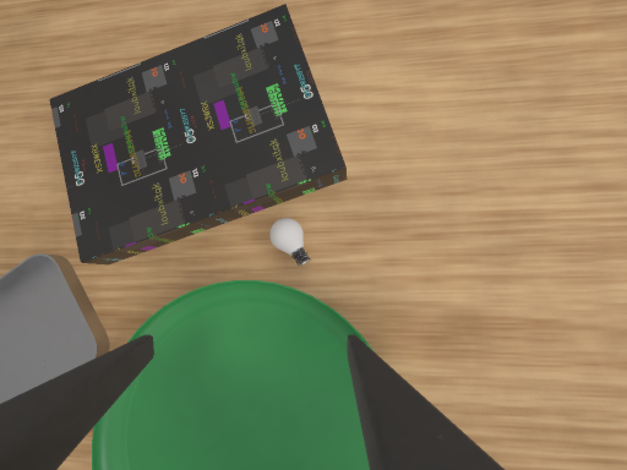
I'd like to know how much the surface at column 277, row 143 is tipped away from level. around 0°
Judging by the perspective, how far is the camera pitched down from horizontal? around 79°
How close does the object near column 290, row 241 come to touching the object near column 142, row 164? around 0.017 m
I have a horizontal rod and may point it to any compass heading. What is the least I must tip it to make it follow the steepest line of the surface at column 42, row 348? around 0°
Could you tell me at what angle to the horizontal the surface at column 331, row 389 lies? around 0°
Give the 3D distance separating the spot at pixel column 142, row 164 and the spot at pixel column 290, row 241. around 0.136 m
